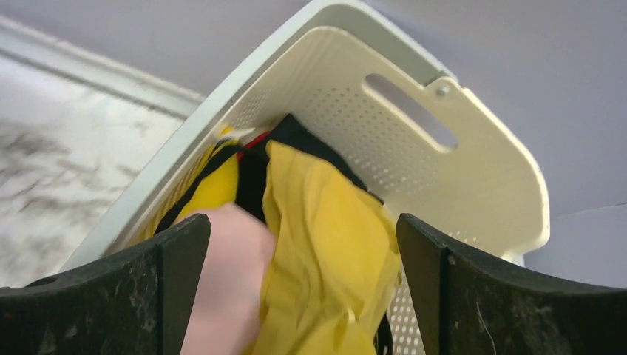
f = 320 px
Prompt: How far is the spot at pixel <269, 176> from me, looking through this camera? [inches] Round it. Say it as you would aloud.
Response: nine inches

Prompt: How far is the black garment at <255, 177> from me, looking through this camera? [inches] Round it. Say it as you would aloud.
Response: ten inches

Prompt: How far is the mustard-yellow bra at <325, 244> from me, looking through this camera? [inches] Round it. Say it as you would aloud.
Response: nine inches

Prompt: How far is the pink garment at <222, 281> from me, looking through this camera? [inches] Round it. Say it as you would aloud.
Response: seven inches

